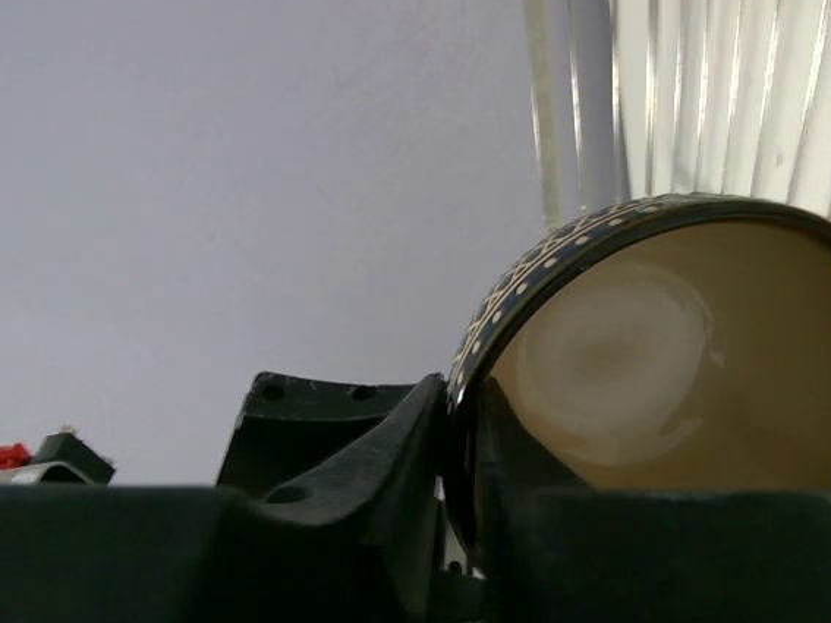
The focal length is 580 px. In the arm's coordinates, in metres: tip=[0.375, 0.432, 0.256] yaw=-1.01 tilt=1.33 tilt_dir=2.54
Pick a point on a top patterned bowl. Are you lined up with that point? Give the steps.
Top patterned bowl: pixel (682, 342)
Going straight down, the gripper lands at: (769, 308)
Error right in the picture ≈ -0.001 m
Error up in the picture ≈ -0.021 m
Picture right, in the arm's axes = (cos(yaw), sin(yaw)) = (cos(-1.01), sin(-1.01)) = (0.532, -0.847)
Picture up, in the arm's axes = (-sin(yaw), cos(yaw)) = (0.847, 0.532)
Move = error right × picture right + error up × picture up = -0.001 × (0.532, -0.847) + (-0.021) × (0.847, 0.532) = (-0.018, -0.010) m
New position = tip + move = (0.375, 0.432) + (-0.018, -0.010) = (0.357, 0.422) m
Length of the move = √((-0.018)² + (-0.010)²) = 0.021 m
Lined up (within 0.02 m)? 0.021 ≥ 0.02, so no
